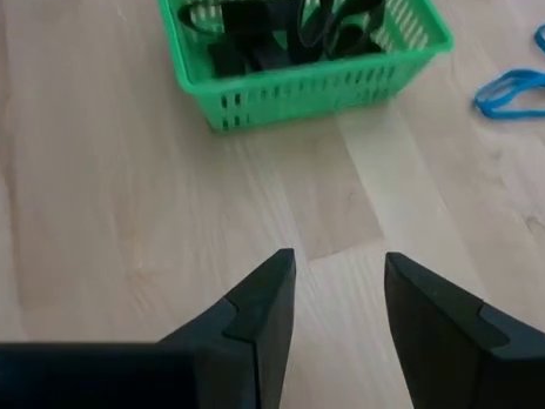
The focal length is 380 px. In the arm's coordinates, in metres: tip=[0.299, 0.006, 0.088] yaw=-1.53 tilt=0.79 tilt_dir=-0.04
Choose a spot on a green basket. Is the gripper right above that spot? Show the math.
Green basket: pixel (305, 57)
Where the gripper would land: (312, 313)
Offset right in the image: about -0.007 m
Offset up in the image: about 0.150 m
Image right, in the arm's axes = (cos(yaw), sin(yaw)) = (cos(-1.53), sin(-1.53)) = (0.041, -0.999)
Image up, in the arm's axes = (-sin(yaw), cos(yaw)) = (0.999, 0.041)
Move = offset right * image right + offset up * image up = -0.007 * (0.041, -0.999) + 0.150 * (0.999, 0.041) = (0.150, 0.013) m
Goal = tip + move = (0.299, 0.006) + (0.150, 0.013) = (0.449, 0.019) m
Length of the move = sqrt(0.150^2 + 0.013^2) = 0.151 m
Lined up (within 0.02 m)? 0.151 >= 0.02, so no
